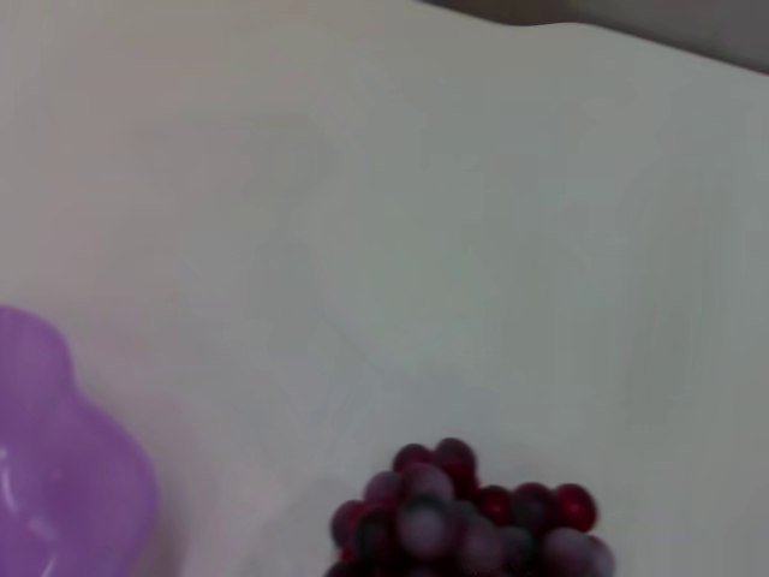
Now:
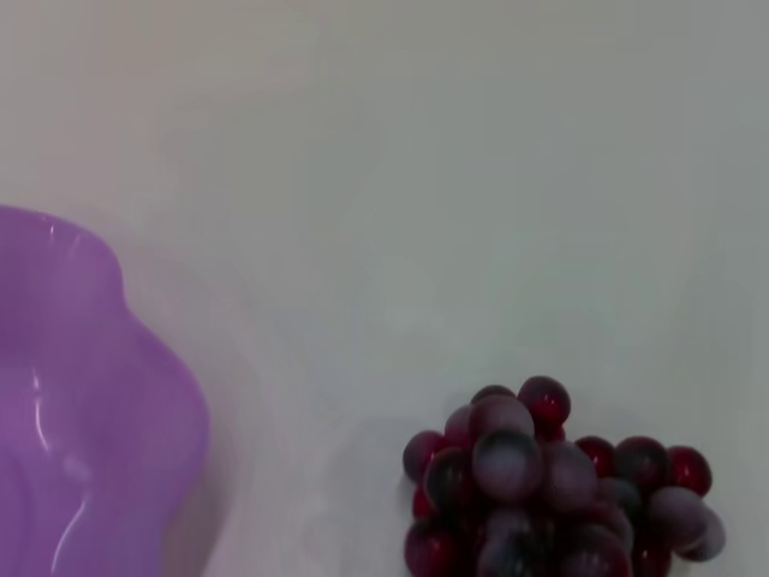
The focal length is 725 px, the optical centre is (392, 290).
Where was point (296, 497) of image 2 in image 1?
[232, 548]
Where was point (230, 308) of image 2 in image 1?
[168, 373]
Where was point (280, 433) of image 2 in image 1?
[217, 489]
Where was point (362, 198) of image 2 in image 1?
[290, 260]
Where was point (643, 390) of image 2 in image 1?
[546, 426]
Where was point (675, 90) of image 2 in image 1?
[577, 141]
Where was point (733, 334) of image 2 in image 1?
[627, 369]
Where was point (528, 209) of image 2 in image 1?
[442, 262]
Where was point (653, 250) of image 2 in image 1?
[555, 294]
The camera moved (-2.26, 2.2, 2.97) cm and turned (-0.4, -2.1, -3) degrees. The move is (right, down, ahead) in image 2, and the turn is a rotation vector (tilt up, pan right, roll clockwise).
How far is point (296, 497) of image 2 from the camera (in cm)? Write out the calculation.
Match in image 1: (232, 548)
Lens distortion: small
Without the rotation = (232, 548) rotated by (0.4, 2.1, 3) degrees = (247, 532)
Shift in x = 247 - 296 = -49 px
Pixels from centre = 247 - 392 = -145 px
Depth = (focal length · move right - pixels from centre · move ahead) / shift = (725 · (-2.26) - (-145) · 2.97) / (-49) = (-1638.5 - (-430.65)) / (-49) = -1207.85 / (-49) = 24.6 cm
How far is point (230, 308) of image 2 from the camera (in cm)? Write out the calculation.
Match in image 1: (168, 373)
Lens distortion: small
Without the rotation = (168, 373) rotated by (0.4, 2.1, 3) degrees = (193, 356)
Shift in y = 356 - 308 = 48 px
Pixels from centre = 356 - 290 = 66 px
Depth = (focal length · move down - pixels from centre · move ahead) / shift = (725 · 2.2 - 66 · 2.97) / 48 = (1595 - 196.02) / 48 = 1398.98 / 48 = 29.1 cm
